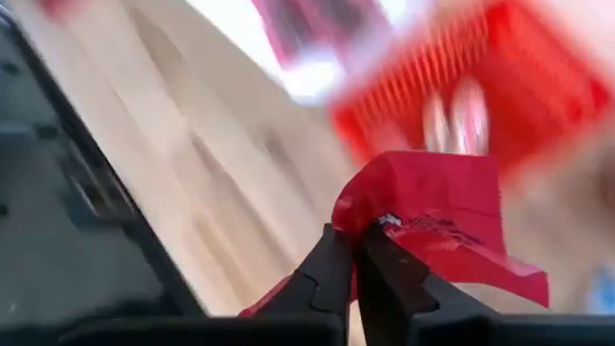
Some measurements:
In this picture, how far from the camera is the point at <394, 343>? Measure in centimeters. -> 6.6
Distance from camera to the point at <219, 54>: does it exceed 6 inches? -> Yep.
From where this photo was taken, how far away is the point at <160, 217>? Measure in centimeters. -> 36.5
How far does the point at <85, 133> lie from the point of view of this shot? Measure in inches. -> 16.2
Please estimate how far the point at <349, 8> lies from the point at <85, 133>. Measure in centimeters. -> 30.9
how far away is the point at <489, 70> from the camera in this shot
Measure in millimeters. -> 277
